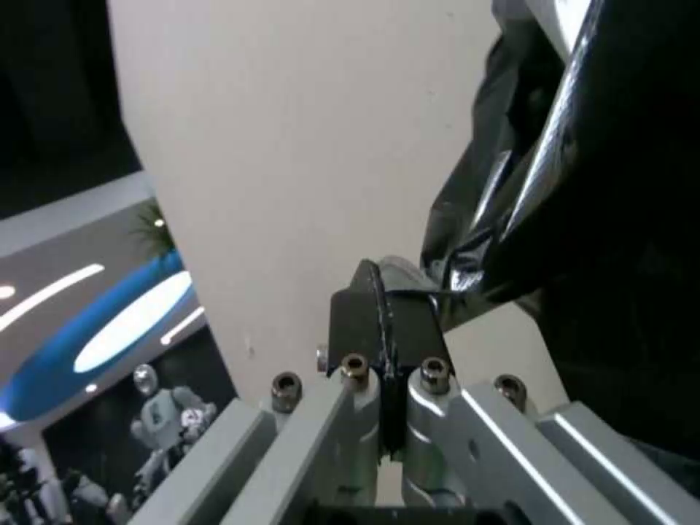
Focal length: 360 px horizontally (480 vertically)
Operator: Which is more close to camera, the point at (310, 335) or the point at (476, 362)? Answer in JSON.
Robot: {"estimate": "point at (476, 362)"}
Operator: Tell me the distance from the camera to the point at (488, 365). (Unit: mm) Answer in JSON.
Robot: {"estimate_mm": 588}
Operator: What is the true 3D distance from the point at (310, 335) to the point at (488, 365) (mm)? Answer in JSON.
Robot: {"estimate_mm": 594}
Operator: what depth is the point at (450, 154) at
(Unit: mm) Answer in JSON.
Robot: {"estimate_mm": 503}
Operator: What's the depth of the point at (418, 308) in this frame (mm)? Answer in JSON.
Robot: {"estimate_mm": 122}
